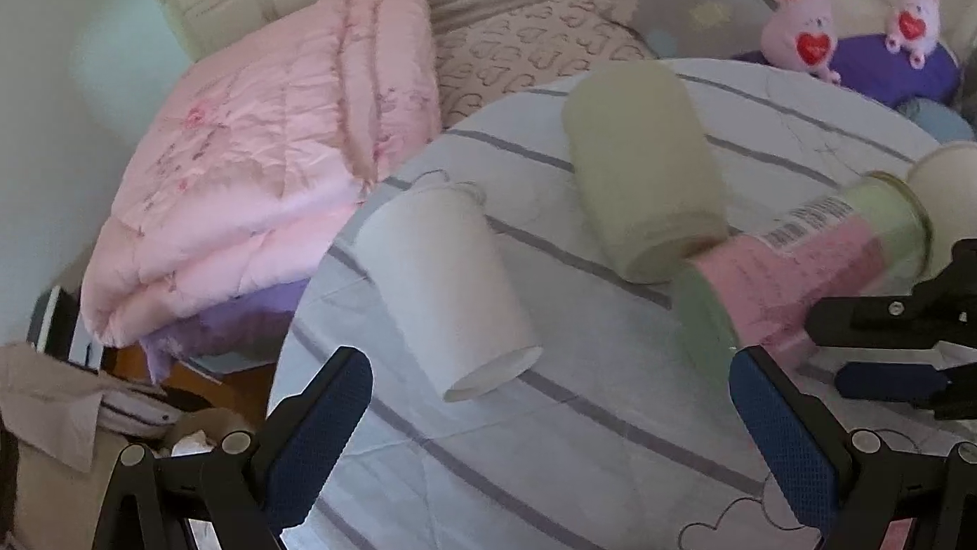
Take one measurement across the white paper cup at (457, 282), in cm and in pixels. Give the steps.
True size ≈ 5.8 cm
Edge pixels: (392, 320), (501, 258)
Apparent size = √((501 - 392)² + (320 - 258)²) = 125 px
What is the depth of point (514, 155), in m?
0.29
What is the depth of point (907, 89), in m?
0.51
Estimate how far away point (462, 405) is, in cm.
20.0
